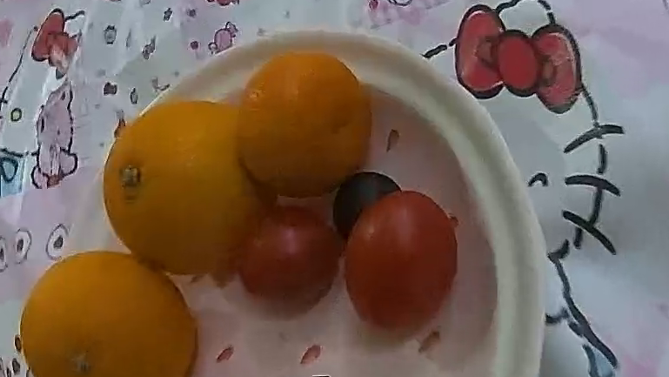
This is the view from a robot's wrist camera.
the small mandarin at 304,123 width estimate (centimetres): 4.2
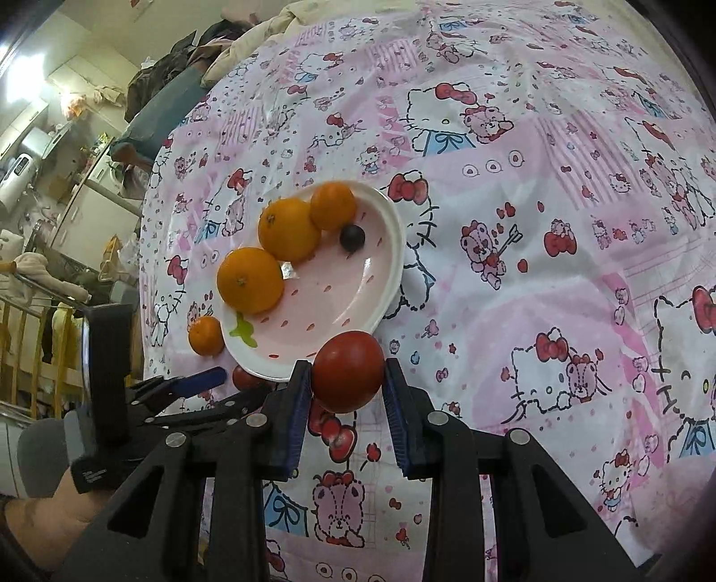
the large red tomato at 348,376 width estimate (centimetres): 2.9
